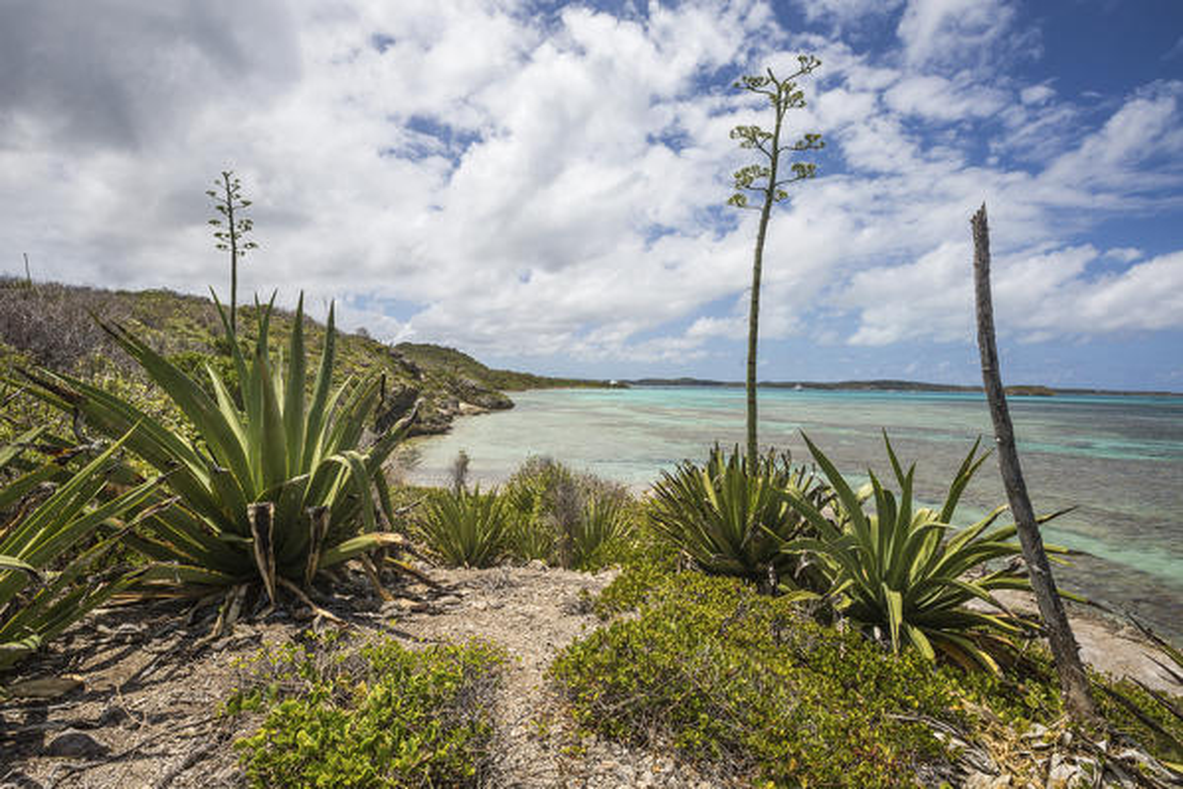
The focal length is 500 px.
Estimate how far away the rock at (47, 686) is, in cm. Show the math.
Endpoints: (0, 691), (84, 685)
Real size ≈ 35.7 cm
Size in pixels = √((84 − 0)² + (691 − 685)²) = 84 px
Distance from the camera = focal length × real size / size in pixels = 500 × 35.7 / 84 = 212.5 cm
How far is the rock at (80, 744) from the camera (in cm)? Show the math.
Endpoints: (45, 746), (109, 750)
Real size ≈ 24.3 cm
Size in pixels = √((109 − 45)² + (750 − 746)²) = 64 px
Distance from the camera = focal length × real size / size in pixels = 500 × 24.3 / 64 = 189.8 cm
